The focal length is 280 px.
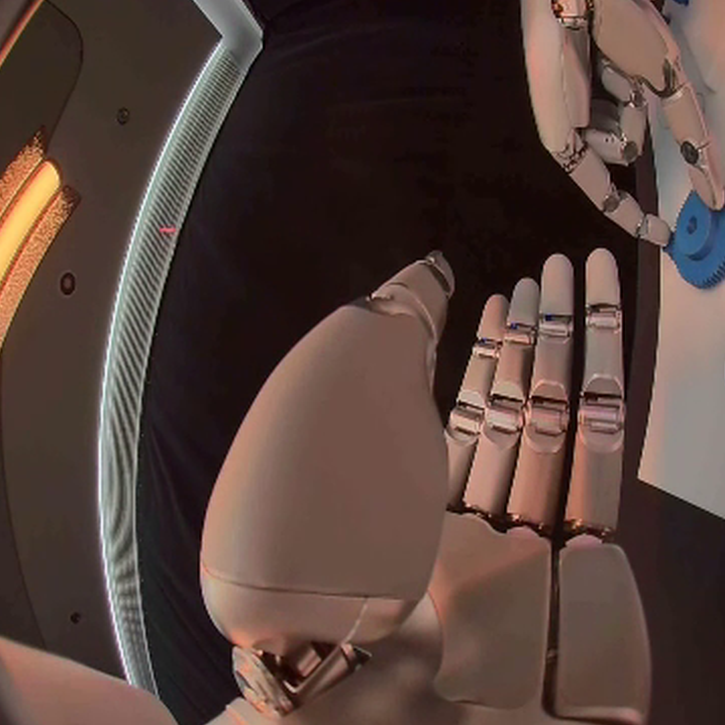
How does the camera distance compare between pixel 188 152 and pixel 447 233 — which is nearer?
pixel 447 233

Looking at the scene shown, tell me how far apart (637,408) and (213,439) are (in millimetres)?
1102

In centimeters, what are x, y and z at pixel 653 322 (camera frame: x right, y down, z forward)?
(31.0, -3.3, 18.6)

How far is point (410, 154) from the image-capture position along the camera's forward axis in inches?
25.58

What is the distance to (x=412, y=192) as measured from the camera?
2.091 ft

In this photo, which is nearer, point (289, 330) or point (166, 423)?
point (289, 330)

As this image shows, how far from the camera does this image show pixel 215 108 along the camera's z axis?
1.075 metres

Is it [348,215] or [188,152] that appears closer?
[348,215]

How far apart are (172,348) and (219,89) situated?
3.466 feet

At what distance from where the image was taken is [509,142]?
53.3cm

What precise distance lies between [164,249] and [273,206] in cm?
71.9

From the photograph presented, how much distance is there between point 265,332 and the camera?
32.13 inches

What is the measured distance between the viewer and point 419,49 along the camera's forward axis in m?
0.675

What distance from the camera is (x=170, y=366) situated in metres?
1.065

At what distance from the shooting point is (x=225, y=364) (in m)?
0.894

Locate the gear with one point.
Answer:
[709, 237]

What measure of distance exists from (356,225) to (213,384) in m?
0.664

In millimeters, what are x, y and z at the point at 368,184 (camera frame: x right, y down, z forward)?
(7, -389, 696)
